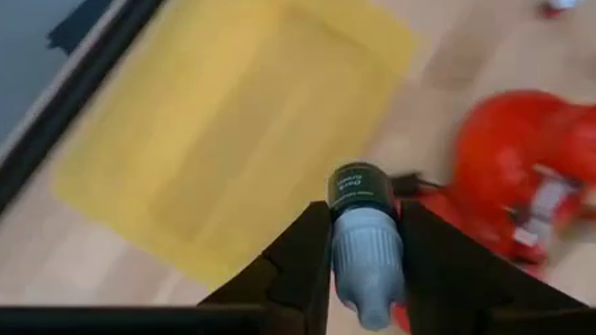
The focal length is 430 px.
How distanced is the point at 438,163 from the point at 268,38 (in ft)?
0.663

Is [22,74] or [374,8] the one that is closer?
[374,8]

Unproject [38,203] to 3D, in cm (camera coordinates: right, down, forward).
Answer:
(-22.6, 3.1, 39.3)

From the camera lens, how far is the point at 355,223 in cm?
9.1

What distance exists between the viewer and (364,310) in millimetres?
84

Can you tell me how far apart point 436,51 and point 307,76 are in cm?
13.3

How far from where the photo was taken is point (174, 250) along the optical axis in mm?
391

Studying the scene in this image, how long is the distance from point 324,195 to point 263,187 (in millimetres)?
56

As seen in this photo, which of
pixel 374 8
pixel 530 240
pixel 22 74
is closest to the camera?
pixel 530 240

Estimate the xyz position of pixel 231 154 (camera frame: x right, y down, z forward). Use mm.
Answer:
(-60, -13, 400)

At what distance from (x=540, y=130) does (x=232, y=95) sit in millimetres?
262

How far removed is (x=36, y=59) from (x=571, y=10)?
1.260m

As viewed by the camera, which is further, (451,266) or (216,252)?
(216,252)

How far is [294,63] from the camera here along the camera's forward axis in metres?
0.410

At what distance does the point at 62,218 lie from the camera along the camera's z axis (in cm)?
39.2

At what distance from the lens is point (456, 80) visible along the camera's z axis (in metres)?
0.415

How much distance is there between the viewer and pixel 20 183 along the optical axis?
15.38 inches

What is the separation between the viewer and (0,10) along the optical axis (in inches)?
47.28

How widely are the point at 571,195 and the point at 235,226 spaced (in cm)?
26.9

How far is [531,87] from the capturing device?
415mm

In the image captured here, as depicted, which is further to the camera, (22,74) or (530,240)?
(22,74)

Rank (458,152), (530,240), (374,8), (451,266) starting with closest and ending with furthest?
(451,266), (530,240), (458,152), (374,8)

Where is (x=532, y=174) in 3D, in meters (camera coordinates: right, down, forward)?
(0.167, 0.005, 0.295)
